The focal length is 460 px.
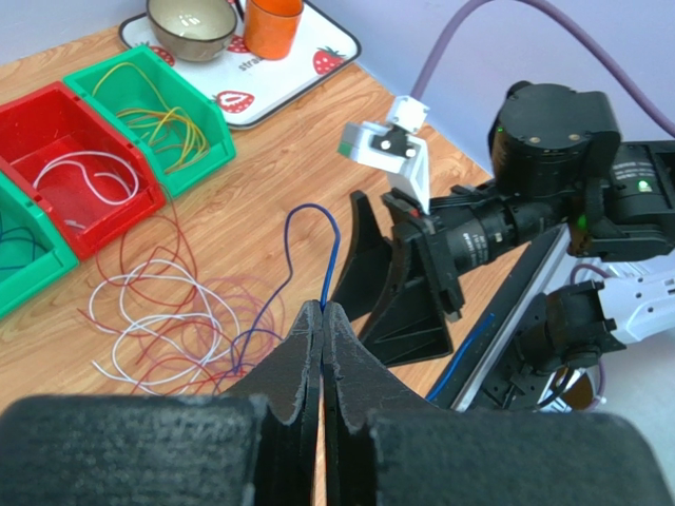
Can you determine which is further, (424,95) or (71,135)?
(424,95)

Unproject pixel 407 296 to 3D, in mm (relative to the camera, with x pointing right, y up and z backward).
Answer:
(47, -29, -306)

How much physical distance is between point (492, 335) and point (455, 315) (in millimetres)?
330

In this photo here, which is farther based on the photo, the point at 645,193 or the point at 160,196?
the point at 160,196

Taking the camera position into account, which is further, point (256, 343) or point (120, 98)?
point (120, 98)

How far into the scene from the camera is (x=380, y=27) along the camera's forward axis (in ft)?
2.699

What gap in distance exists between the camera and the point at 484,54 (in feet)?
2.405

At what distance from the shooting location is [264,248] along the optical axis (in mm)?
587

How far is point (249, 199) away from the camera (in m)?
0.616

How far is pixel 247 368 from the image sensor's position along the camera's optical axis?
50.7cm

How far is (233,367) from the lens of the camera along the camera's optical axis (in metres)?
0.501

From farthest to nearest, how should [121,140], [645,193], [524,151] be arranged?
[121,140]
[645,193]
[524,151]

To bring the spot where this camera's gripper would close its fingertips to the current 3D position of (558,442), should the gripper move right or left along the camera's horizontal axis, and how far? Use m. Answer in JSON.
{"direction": "right", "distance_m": 0.020}

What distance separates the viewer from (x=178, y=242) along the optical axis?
0.552 metres

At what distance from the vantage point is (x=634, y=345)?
70.1 centimetres

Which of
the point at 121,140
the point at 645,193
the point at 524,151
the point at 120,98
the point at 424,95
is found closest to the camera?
the point at 524,151

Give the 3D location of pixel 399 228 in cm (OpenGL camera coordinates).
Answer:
(3.9, 1.6, -28.9)

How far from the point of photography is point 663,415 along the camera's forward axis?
653 mm

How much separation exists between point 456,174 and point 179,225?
456 mm

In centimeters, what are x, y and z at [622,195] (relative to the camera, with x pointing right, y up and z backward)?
(19.4, 3.9, -31.2)

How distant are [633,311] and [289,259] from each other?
0.392 meters

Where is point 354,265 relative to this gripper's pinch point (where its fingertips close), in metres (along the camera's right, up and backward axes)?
(0.019, 0.010, -0.226)

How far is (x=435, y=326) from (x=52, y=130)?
20.51 inches

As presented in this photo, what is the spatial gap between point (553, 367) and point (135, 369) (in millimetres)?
505

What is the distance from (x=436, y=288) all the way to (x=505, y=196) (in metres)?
0.091

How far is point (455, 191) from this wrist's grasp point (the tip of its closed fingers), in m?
0.234

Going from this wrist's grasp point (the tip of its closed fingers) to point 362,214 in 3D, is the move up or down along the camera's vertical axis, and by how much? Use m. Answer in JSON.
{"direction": "up", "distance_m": 0.050}
